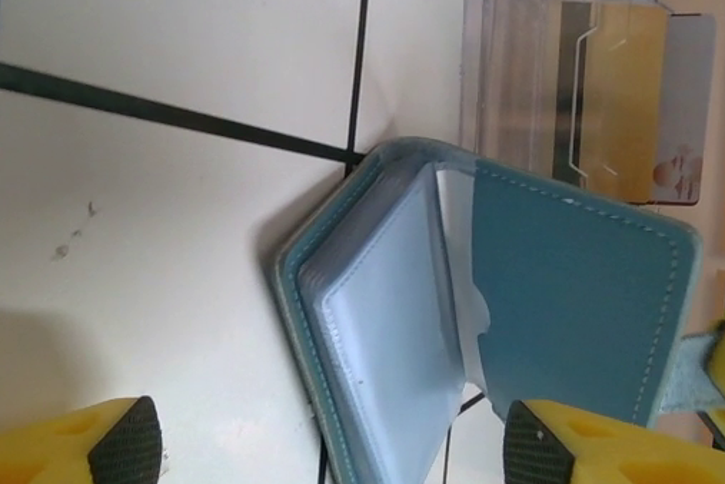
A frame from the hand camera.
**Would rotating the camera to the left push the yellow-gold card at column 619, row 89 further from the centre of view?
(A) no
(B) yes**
(B)

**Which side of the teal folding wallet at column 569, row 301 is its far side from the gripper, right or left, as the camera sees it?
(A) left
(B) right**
(B)

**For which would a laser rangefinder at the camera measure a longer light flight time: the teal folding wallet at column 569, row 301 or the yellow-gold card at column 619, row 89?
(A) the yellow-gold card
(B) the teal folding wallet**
(A)

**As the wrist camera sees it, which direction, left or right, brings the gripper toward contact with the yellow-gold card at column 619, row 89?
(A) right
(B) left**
(A)

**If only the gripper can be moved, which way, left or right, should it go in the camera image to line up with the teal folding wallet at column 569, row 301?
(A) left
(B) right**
(B)

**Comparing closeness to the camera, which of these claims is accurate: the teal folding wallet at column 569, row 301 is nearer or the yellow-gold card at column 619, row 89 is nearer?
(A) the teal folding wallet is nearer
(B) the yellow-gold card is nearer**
(A)

